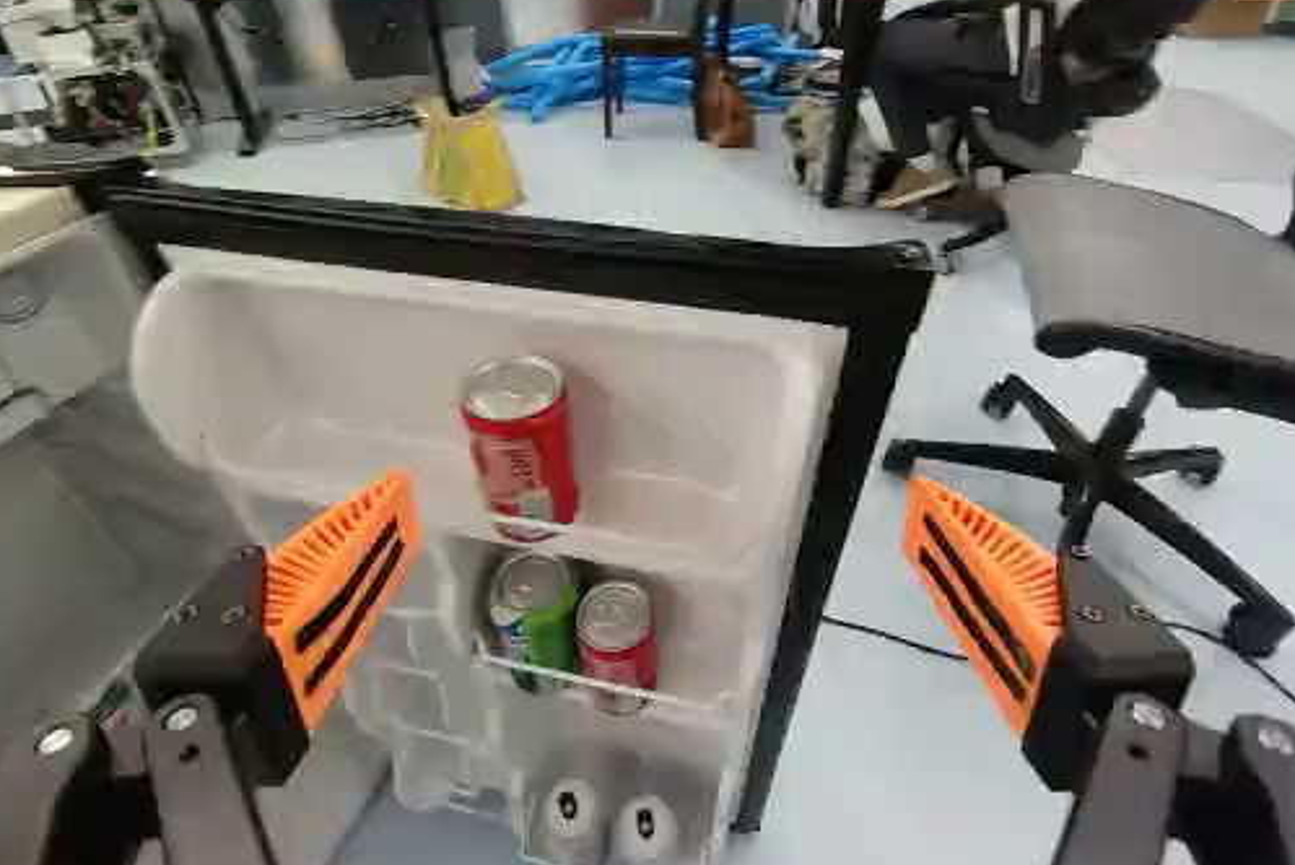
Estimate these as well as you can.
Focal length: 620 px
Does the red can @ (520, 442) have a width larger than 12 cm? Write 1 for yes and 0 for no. 0
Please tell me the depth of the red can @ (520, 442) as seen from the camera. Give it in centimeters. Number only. 33.1
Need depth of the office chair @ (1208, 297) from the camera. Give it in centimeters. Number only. 75.5
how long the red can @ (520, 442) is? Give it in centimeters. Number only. 9.5
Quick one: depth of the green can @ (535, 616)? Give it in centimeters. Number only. 44.0
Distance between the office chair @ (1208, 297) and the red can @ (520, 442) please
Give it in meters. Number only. 0.872
